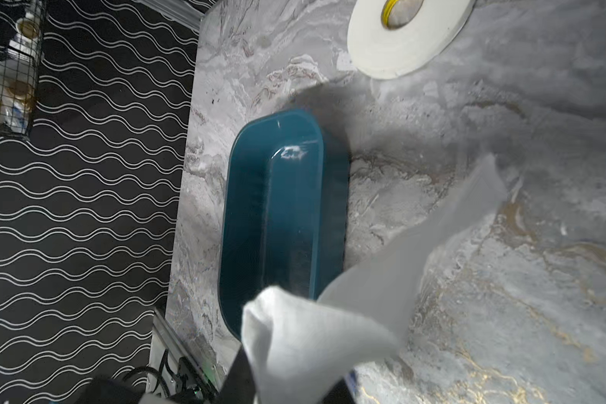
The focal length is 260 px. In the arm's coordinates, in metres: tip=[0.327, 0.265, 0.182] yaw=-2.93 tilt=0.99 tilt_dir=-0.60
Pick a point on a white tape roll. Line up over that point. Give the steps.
White tape roll: pixel (388, 53)
Spot straight below the gripper: (287, 340)
Gap right in the image ≈ -0.023 m, after correcting for the viewing angle (in raw pixels, the point is right of the landing spot)
Gap up in the image ≈ 0.208 m
Image right, in the arm's axes = (cos(yaw), sin(yaw)) = (cos(-2.93), sin(-2.93)) = (-0.978, -0.210)
Image up, in the arm's axes = (-sin(yaw), cos(yaw)) = (0.210, -0.978)
Move = gap right · image right + gap up · image up = -0.023 · (-0.978, -0.210) + 0.208 · (0.210, -0.978) = (0.066, -0.199) m
New position = tip + move = (0.327, 0.265) + (0.066, -0.199) = (0.393, 0.066) m
Distance to move = √(0.066² + (-0.199)²) = 0.210 m
Lined up already (within 0.02 m)? 0.210 ≥ 0.02, so no
